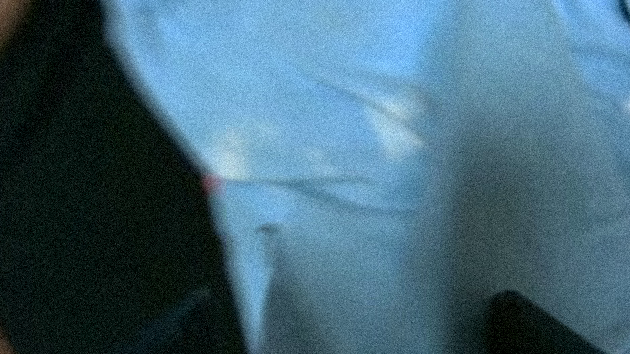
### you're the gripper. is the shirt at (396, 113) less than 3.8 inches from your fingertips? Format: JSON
{"value": true}

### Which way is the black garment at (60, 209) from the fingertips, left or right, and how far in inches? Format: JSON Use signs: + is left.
{"left_in": 3.9}

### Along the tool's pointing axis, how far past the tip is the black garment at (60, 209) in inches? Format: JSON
{"value_in": 2.1}

